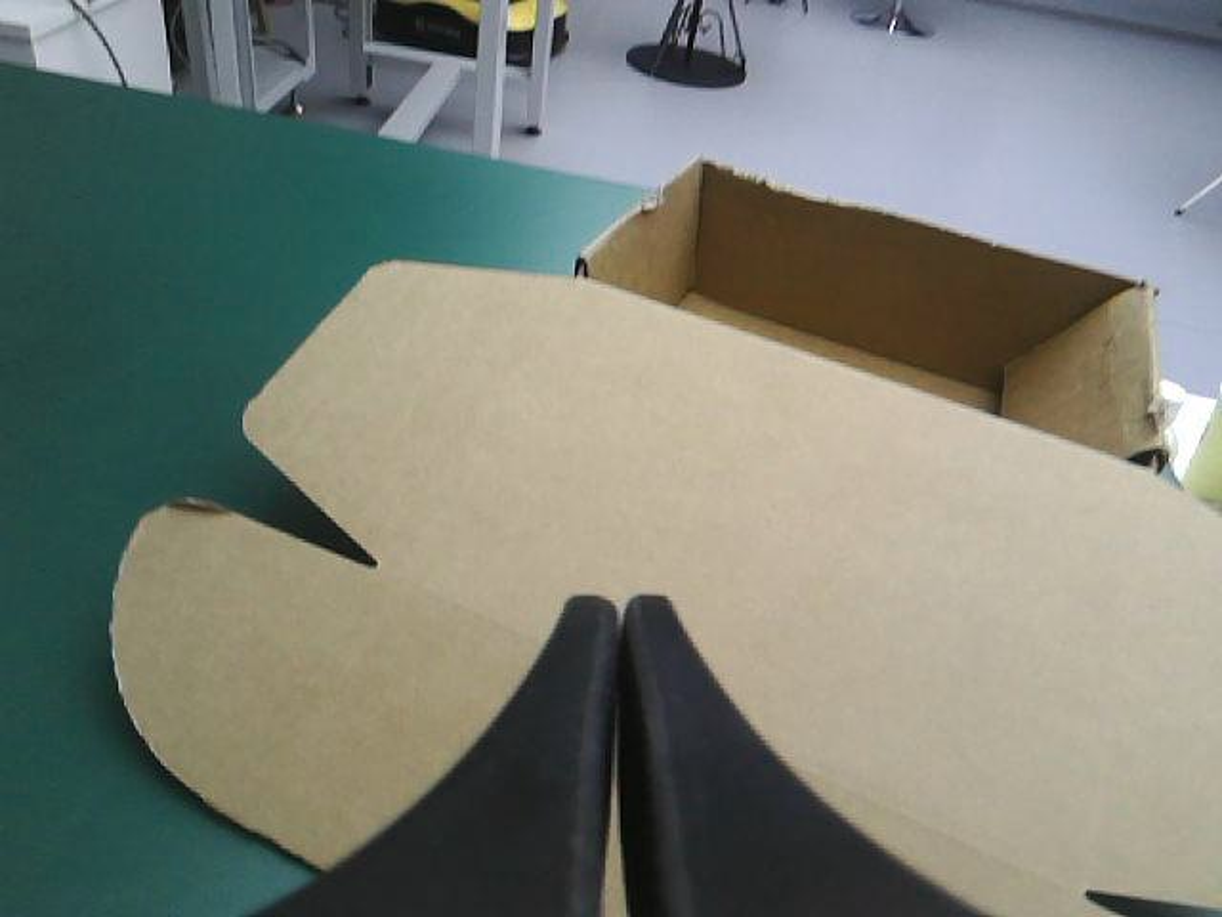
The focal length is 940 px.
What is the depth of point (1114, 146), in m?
3.45
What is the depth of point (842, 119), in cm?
326.7
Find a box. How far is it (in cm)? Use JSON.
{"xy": [1028, 339], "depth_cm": 59.1}
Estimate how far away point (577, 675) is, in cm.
9.6
